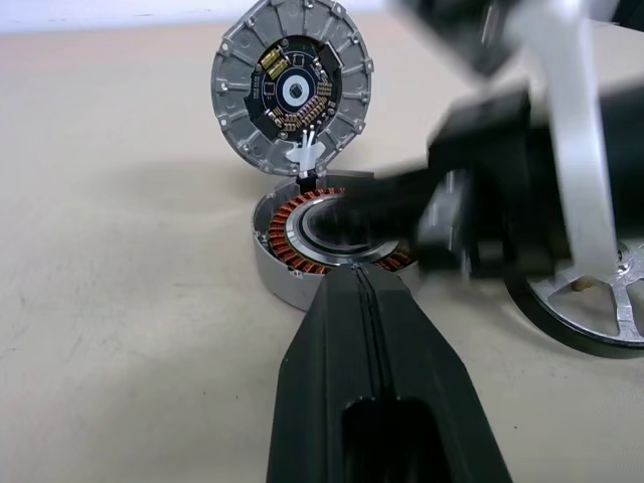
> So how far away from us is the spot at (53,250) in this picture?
Roughly 227 mm from the viewpoint.
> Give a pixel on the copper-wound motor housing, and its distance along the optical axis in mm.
(301,252), 189 mm
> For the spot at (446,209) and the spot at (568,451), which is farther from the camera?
The spot at (568,451) is further.
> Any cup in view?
no
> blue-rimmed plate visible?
no
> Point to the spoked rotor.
(593,303)
